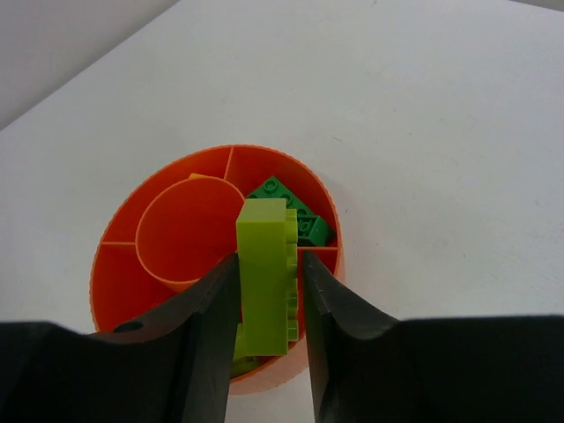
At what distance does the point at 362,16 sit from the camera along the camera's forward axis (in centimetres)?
42.7

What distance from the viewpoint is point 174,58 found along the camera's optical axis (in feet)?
1.53

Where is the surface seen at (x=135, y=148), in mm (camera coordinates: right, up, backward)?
(-168, 74, -392)

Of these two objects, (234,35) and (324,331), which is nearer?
(324,331)

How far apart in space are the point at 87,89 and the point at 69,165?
5.33 inches

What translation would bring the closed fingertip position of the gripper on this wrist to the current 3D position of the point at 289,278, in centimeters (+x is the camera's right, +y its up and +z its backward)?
(0.8, -0.7, 0.6)

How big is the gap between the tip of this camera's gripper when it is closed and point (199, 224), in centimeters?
9.0

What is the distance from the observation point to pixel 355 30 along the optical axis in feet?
1.37

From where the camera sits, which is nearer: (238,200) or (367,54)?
(238,200)

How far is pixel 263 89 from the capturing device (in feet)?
1.30

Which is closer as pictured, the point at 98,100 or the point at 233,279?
the point at 233,279

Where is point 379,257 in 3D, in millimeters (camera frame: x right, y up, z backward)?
(75, -34, -272)

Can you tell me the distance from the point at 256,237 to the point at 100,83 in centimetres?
45.7

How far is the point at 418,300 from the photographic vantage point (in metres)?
0.25

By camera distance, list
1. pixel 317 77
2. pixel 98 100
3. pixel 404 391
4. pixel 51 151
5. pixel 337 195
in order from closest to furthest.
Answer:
pixel 404 391, pixel 337 195, pixel 317 77, pixel 51 151, pixel 98 100

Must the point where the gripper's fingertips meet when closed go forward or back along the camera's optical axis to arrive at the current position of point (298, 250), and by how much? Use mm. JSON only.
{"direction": "forward", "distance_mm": 34}

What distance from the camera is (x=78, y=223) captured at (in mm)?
353

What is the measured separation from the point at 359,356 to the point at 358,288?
224mm

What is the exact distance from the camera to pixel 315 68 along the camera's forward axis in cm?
39.7

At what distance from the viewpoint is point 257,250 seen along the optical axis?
0.14 metres

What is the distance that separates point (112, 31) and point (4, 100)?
0.18 m

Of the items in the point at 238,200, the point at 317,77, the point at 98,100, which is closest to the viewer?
the point at 238,200

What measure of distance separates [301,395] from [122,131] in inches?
13.71

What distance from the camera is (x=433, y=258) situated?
0.26 meters

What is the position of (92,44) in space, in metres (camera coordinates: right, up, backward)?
(-0.285, 0.252, -0.513)

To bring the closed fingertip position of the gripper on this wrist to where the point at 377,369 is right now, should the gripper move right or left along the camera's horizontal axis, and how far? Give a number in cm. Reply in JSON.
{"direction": "right", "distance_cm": 1.7}

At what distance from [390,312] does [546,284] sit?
4.24 inches
